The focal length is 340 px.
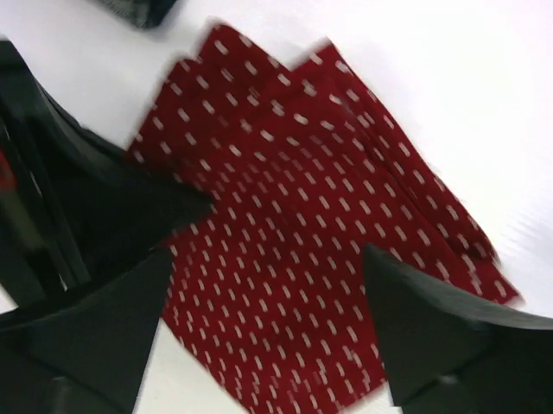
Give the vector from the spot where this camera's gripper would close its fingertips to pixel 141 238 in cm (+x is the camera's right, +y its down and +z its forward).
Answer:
(-6.6, -0.5, 2.1)

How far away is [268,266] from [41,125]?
156 millimetres

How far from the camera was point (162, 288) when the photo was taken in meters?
0.140

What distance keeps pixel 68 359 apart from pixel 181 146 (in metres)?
0.140

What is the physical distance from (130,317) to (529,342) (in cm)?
10.5

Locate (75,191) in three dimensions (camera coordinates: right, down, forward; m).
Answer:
(-0.077, -0.007, 0.125)

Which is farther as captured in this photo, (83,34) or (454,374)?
(83,34)

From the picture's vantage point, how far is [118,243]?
0.517 ft

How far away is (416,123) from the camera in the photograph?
0.213m

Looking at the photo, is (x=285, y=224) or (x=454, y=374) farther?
(x=285, y=224)

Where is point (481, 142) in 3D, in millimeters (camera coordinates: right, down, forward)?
(121, -42, 210)

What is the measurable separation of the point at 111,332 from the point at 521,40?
0.827 ft

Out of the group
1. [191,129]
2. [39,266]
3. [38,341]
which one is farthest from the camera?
[191,129]

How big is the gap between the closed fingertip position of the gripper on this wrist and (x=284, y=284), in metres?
0.088

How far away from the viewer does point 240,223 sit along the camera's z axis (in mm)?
223

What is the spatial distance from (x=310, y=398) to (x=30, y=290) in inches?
7.42

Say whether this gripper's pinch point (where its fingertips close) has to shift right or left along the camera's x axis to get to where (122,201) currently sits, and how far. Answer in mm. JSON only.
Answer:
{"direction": "left", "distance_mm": 66}

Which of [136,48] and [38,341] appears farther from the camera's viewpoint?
[136,48]

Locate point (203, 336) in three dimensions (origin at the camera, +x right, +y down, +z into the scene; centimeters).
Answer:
(-5.8, 9.1, 24.4)

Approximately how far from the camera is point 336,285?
0.227 metres

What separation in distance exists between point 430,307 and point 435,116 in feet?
0.525

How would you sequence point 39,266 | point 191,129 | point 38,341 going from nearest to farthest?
1. point 38,341
2. point 39,266
3. point 191,129

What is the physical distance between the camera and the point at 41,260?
0.122 metres

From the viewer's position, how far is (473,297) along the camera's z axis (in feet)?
0.289

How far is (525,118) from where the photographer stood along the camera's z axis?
20.5 centimetres

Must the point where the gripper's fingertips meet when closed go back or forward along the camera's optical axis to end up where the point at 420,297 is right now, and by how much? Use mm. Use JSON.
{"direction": "back", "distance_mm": 57}

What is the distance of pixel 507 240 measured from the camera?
0.217 metres
